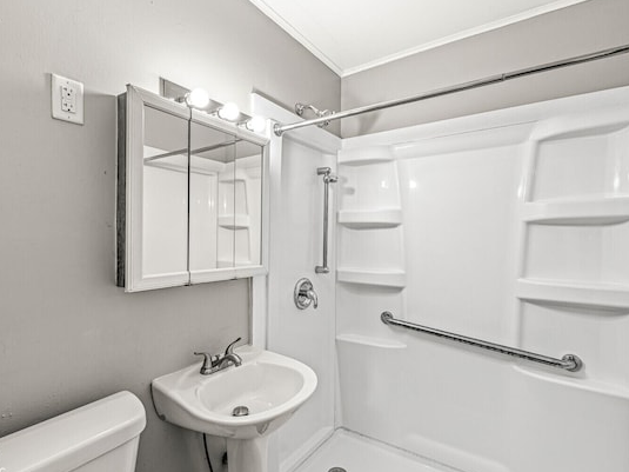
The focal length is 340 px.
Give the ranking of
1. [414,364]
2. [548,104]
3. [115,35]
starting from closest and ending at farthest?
[115,35] → [548,104] → [414,364]

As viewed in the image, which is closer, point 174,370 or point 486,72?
point 174,370

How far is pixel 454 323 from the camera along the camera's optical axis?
1.87m

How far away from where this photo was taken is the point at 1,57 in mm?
856

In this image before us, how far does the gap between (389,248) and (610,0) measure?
60.4 inches

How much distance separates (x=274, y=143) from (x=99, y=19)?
81 cm

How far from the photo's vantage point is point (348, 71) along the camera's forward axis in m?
2.27

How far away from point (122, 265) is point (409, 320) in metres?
1.56

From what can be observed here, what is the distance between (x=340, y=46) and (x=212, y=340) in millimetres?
1756

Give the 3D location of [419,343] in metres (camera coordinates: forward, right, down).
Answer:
(1.98, 0.61, 0.62)

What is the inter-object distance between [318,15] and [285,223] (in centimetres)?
107

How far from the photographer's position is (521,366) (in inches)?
66.4

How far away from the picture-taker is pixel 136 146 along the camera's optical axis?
3.47 ft

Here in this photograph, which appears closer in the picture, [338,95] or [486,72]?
[486,72]

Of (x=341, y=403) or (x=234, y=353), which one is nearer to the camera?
(x=234, y=353)

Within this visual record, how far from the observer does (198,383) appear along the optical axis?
4.06 ft

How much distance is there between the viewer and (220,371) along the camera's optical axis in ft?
4.39

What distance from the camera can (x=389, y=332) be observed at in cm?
209

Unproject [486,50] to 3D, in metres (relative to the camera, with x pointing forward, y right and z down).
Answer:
(1.83, 0.92, -1.00)

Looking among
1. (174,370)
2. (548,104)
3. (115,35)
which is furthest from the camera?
(548,104)

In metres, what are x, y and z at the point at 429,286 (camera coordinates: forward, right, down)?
(1.94, 0.65, 0.29)

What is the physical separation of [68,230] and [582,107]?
2.06 m

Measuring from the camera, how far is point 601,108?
1.49 m
